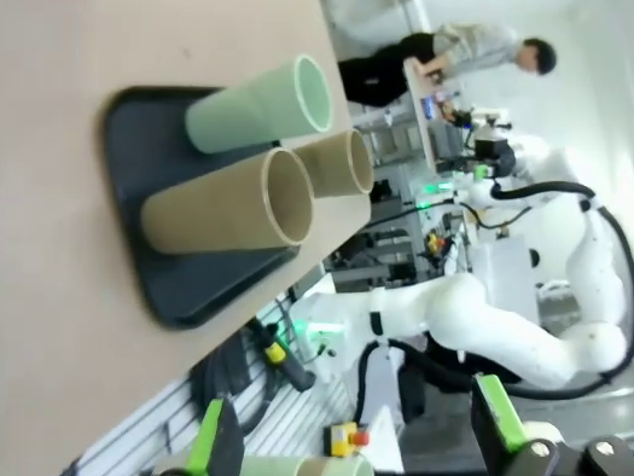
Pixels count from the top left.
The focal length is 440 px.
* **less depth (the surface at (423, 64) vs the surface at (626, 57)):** The surface at (423, 64).
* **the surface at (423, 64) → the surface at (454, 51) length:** 0.2 m.
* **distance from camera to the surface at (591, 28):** 3.6 m.
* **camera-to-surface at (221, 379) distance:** 0.7 m.
